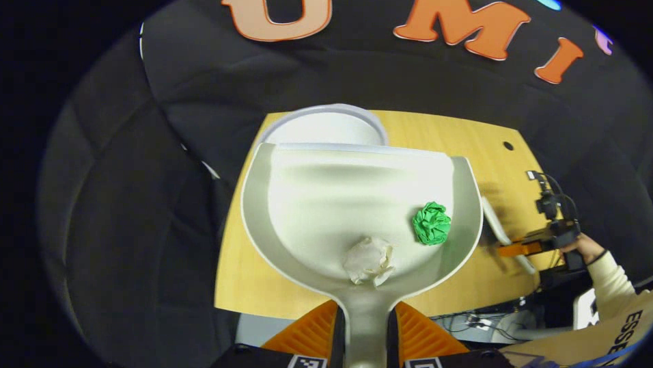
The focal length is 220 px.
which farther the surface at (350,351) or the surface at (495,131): The surface at (495,131).
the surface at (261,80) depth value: 62cm.
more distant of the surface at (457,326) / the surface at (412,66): The surface at (457,326).
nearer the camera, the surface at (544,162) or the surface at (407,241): The surface at (407,241).
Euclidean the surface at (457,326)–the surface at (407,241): 130cm.
